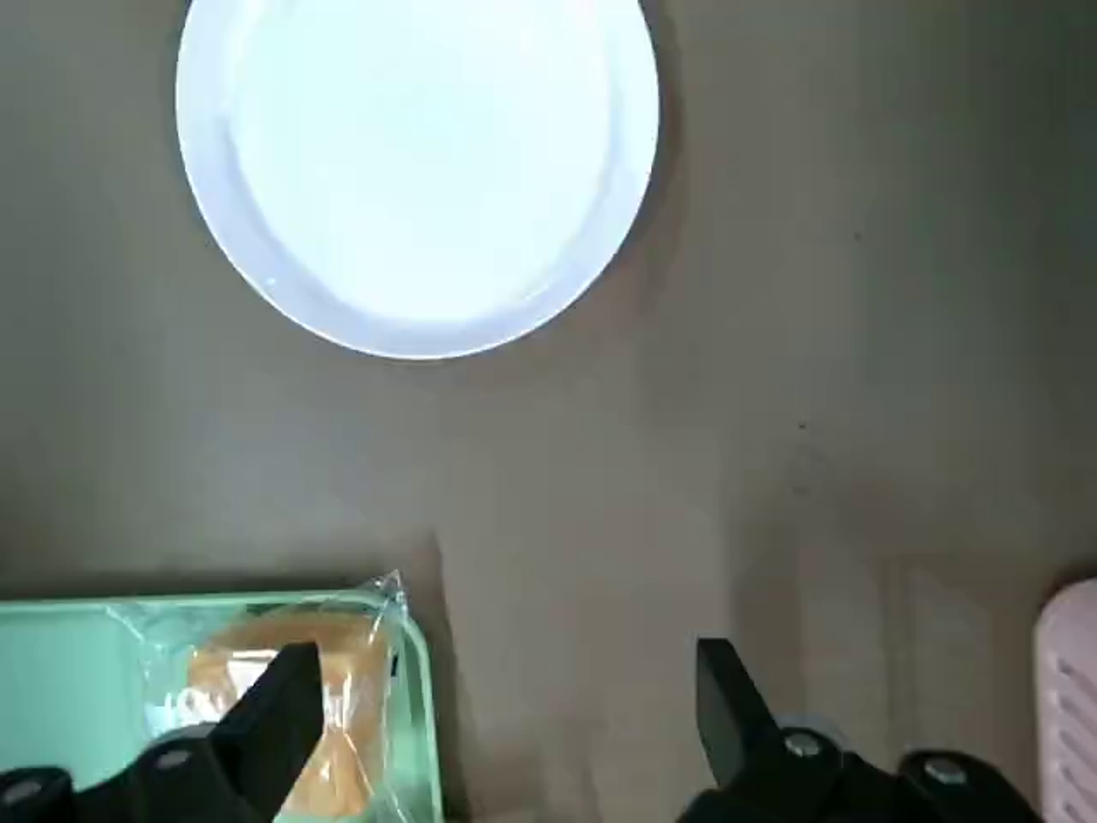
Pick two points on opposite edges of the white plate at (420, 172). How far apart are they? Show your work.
True size ~ 18.3 cm
Edge pixels: (189, 179), (648, 179)
Apparent size = 648 - 189 = 459 px
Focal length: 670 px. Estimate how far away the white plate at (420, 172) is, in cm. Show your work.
Depth = focal length * true size / apparent size = 670 * 18.3 / 459 = 26.7 cm
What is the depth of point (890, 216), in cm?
27.0
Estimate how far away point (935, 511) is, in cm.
28.8
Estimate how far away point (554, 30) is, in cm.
25.9
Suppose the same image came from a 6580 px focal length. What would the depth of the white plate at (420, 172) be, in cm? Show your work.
Depth = focal length * true size / apparent size = 6580 * 18.3 / 459 = 262.3 cm
